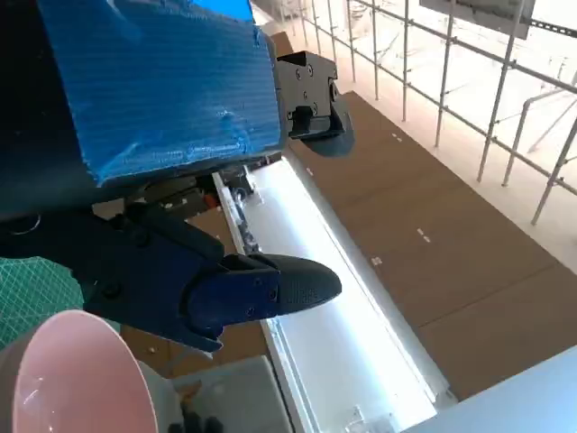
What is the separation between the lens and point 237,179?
299.8 centimetres

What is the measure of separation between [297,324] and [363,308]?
16.16 inches

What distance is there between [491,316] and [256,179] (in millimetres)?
1990

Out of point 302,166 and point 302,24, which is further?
point 302,24

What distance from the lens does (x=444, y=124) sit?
308.5cm

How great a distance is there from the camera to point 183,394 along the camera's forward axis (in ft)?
4.73

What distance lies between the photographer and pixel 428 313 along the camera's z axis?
6.006 ft

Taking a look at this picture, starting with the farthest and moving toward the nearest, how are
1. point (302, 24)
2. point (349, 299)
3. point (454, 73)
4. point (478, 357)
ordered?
point (302, 24)
point (454, 73)
point (349, 299)
point (478, 357)

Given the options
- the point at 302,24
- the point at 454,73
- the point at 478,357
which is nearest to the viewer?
the point at 478,357

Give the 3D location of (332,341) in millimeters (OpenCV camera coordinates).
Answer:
(262, 716, 2063)

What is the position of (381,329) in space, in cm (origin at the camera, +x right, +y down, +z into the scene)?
(54.6, 64.1, 204.0)

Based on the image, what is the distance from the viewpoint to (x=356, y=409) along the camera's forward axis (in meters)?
1.82

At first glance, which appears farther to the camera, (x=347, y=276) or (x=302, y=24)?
(x=302, y=24)

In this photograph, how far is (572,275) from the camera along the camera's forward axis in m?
1.80

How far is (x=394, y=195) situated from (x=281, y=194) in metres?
0.89

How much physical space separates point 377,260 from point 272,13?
397.9 cm

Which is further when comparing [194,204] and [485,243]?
[194,204]

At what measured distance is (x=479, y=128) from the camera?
2818 mm

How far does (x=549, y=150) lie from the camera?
8.198 ft

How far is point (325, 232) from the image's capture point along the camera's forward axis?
2518mm

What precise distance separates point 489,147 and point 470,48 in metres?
0.76

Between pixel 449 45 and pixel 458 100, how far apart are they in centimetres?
44.5

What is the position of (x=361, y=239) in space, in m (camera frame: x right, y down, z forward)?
(0.470, 0.130, 2.229)
